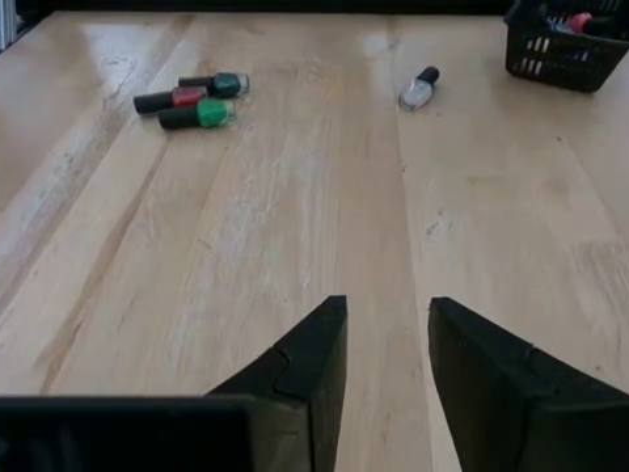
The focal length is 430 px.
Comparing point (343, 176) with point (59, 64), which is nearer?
point (343, 176)

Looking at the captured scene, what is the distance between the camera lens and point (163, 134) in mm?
363

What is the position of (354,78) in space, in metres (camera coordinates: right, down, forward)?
(0.040, -0.155, 0.415)

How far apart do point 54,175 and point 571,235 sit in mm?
373

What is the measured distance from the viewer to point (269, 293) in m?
0.25

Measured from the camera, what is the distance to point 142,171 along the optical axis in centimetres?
33.2

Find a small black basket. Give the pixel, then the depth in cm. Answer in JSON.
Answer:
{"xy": [574, 38], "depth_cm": 34.4}

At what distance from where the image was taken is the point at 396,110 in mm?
372

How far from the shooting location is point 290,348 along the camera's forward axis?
2.93 inches

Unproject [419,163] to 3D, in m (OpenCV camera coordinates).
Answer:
(0.081, -0.056, 0.321)

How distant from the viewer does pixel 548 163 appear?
0.32 metres

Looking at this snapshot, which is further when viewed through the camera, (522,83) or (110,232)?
(522,83)

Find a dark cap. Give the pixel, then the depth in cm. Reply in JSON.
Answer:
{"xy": [430, 76], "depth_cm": 38.3}

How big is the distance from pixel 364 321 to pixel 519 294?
92 millimetres

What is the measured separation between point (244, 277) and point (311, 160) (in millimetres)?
117

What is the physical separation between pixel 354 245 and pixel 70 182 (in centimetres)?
21.8

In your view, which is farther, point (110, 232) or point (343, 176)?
point (343, 176)

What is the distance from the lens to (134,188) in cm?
31.8

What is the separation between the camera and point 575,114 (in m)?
0.36
